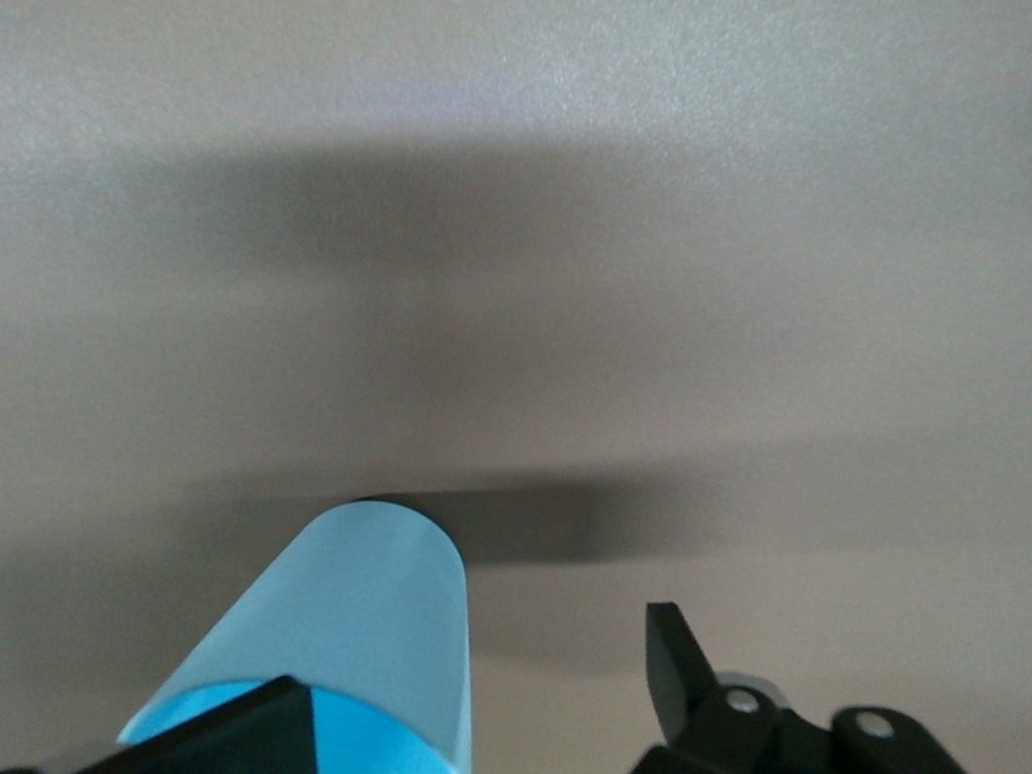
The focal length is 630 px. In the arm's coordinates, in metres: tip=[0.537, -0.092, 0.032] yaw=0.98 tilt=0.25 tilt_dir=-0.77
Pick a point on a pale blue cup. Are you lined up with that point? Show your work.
Pale blue cup: at (363, 621)
Spot straight below the gripper: (478, 616)
Error right in the image ≈ -0.023 m
Error up in the image ≈ 0.017 m
Image right, in the arm's axes = (cos(yaw), sin(yaw)) = (cos(0.98), sin(0.98)) = (0.557, 0.830)
Image up, in the arm's axes = (-sin(yaw), cos(yaw)) = (-0.830, 0.557)
Move = error right × image right + error up × image up = -0.023 × (0.557, 0.830) + 0.017 × (-0.830, 0.557) = (-0.027, -0.010) m
New position = tip + move = (0.537, -0.092) + (-0.027, -0.010) = (0.510, -0.102) m
Length of the move = √((-0.027)² + (-0.010)²) = 0.029 m
Lined up (within 0.02 m)? 0.029 ≥ 0.02, so no
